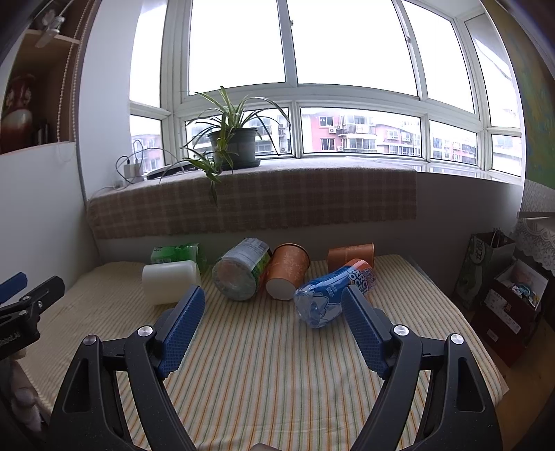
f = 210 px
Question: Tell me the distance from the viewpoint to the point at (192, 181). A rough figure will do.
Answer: 18 inches.

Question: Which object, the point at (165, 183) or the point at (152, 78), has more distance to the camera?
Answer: Looks like the point at (152, 78).

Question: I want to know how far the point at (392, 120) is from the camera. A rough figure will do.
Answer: The point at (392, 120) sits about 43 inches away.

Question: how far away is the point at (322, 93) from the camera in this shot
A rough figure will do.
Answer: 40 inches.

